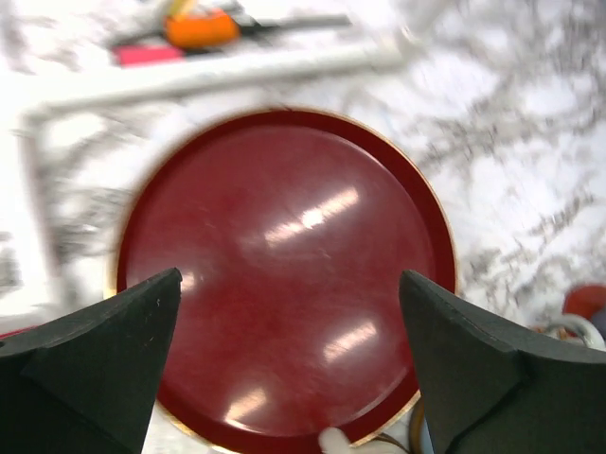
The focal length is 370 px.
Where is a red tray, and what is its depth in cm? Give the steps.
Location: (284, 247)
Edges: (231, 118), (347, 435)
Apparent span = √((347 − 231)² + (435 − 118)²) = 338 px
True span ≈ 29.8 cm
Depth = focal length × true span / apparent span = 370 × 29.8 / 338 = 32.6 cm
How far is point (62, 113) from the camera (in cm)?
30.9
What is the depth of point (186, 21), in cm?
33.1
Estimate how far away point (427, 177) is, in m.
0.39
